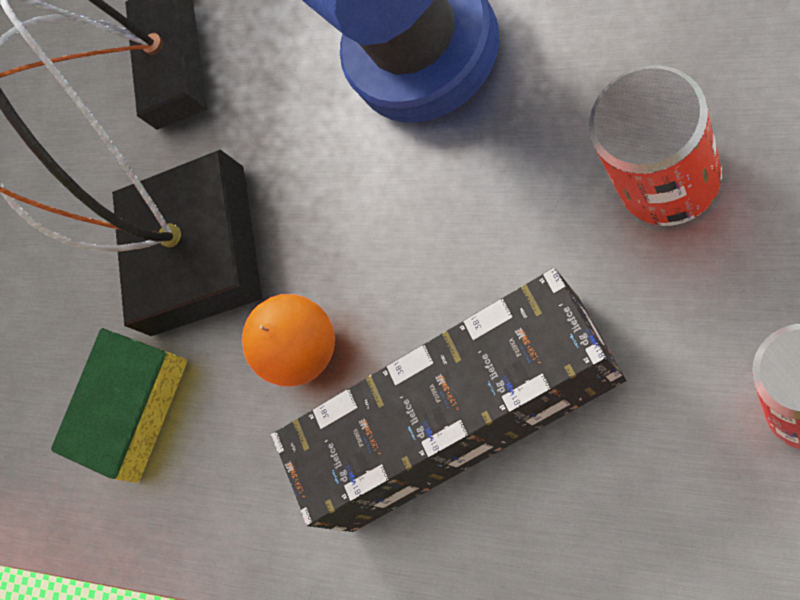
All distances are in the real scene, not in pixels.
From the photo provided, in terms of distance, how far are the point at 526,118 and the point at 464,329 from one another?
20.5 centimetres

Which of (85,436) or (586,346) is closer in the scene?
(586,346)

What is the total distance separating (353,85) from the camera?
2.673 feet

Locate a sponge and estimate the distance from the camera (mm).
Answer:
(118,406), 815 mm

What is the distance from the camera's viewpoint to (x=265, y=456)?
0.793 m

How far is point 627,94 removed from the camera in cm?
63.7

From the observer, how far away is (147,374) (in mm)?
812

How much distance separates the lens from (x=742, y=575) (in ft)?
2.095

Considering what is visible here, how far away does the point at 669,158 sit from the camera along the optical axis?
24.25 inches

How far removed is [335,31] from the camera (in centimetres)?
87.8

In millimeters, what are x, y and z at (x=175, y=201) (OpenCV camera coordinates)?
(-190, -84, 843)

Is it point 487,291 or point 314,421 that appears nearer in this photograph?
point 314,421

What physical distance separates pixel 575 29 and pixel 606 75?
5.0 centimetres

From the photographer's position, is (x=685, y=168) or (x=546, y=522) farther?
(x=546, y=522)

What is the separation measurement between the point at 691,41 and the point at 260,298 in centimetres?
39.6

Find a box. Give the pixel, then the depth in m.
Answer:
[447, 405], 0.664 m

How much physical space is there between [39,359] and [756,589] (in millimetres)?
634

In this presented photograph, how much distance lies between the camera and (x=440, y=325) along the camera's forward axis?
0.765 metres

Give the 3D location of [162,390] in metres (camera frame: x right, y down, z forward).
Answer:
(-0.197, 0.075, 0.824)
